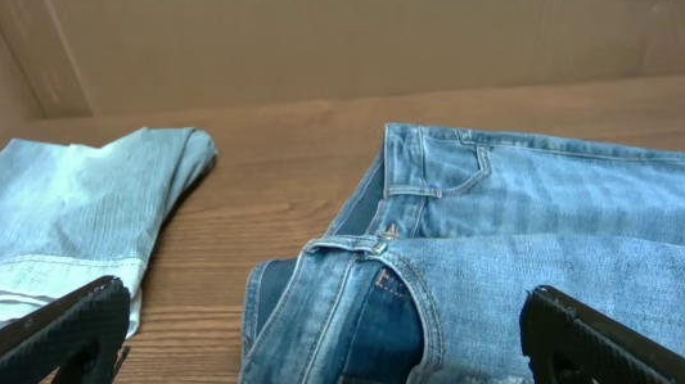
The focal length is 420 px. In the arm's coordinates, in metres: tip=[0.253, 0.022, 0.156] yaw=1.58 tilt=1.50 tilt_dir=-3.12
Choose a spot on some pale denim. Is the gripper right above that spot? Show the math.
Pale denim: at (49, 224)
Going straight down, the gripper lands: below the picture
Gap right in the picture ≈ -0.247 m
Gap up in the picture ≈ 0.202 m
Picture right, in the arm's axes = (cos(yaw), sin(yaw)) = (cos(1.58), sin(1.58)) = (-0.009, 1.000)
Picture up, in the arm's axes = (-sin(yaw), cos(yaw)) = (-1.000, -0.009)
Move = gap right × picture right + gap up × picture up = -0.247 × (-0.009, 1.000) + 0.202 × (-1.000, -0.009) = (-0.200, -0.249) m
Goal = tip + move = (0.253, 0.022) + (-0.200, -0.249) = (0.053, -0.227) m
Length of the move = √((-0.200)² + (-0.249)²) = 0.319 m
Lined up (within 0.02 m)? 0.319 ≥ 0.02, so no
